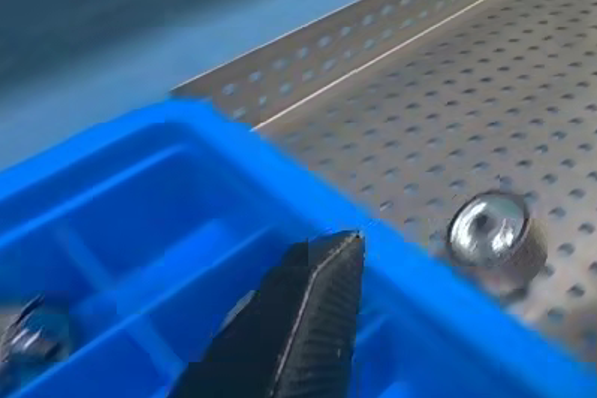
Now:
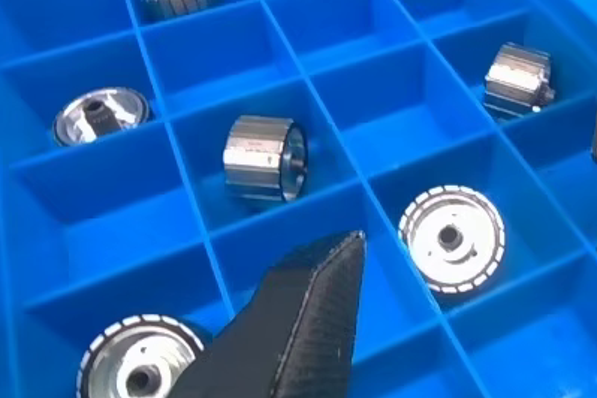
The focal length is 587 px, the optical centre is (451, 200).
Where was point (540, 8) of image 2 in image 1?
out of view
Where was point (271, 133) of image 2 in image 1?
out of view
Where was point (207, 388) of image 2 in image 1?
on the gripper
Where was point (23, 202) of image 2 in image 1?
out of view
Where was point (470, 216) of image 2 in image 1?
out of view
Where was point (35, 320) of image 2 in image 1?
out of view
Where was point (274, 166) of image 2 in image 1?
out of view
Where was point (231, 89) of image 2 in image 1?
out of view
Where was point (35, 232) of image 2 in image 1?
out of view
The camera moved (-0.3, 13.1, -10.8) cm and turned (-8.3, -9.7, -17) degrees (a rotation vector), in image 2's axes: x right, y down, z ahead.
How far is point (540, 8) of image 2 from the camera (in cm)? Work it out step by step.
In image 1: out of view, so can't triangulate
Depth by eye ≈ 24.6 cm
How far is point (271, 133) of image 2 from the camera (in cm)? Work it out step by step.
In image 1: out of view, so can't triangulate
Depth by eye ≈ 20.7 cm
